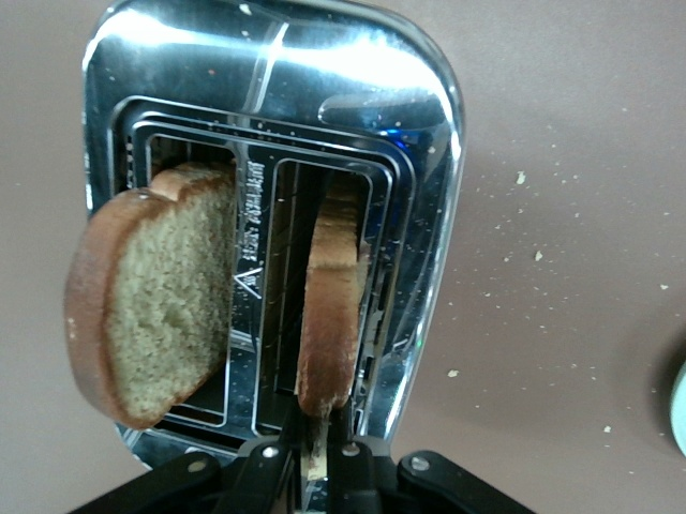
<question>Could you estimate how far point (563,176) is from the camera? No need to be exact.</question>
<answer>0.31 m</answer>
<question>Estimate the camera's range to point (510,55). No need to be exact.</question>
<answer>0.28 m</answer>
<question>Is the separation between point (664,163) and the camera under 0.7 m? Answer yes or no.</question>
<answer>yes</answer>
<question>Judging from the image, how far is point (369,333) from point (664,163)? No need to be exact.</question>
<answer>0.27 m</answer>
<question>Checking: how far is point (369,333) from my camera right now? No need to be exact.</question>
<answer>0.17 m</answer>
